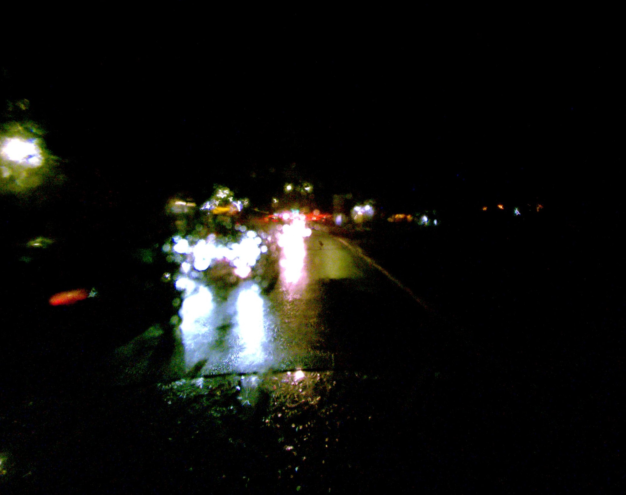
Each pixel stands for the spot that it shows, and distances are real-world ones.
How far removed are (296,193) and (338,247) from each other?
62917mm

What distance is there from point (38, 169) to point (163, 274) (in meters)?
12.4

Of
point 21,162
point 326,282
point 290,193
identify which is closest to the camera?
point 326,282

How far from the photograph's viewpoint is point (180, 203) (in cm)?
2243

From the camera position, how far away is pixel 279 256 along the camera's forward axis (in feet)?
47.2

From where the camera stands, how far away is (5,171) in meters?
11.1

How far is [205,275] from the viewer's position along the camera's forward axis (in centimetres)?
941

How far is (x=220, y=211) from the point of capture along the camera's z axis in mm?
19329

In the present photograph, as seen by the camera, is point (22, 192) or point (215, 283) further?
point (22, 192)

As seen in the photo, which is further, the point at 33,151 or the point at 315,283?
the point at 33,151

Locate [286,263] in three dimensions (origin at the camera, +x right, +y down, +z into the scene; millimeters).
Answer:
(-1079, 639, 11949)

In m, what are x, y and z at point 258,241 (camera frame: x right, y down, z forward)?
(-1.92, -0.25, 10.25)

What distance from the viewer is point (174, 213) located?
22.7m

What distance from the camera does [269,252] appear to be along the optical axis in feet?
40.7

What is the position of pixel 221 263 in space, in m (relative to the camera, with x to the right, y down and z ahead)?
(-2.76, 0.45, 8.97)

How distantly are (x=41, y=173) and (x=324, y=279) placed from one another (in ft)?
42.3

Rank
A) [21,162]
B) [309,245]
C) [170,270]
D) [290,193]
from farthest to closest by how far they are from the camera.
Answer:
[290,193] → [309,245] → [21,162] → [170,270]

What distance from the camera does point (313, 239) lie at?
25.8 m

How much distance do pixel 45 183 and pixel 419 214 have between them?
60354 mm

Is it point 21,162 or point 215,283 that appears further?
point 21,162

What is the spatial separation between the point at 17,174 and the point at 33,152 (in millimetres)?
2899

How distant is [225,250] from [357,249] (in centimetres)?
797

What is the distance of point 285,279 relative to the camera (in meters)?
8.75
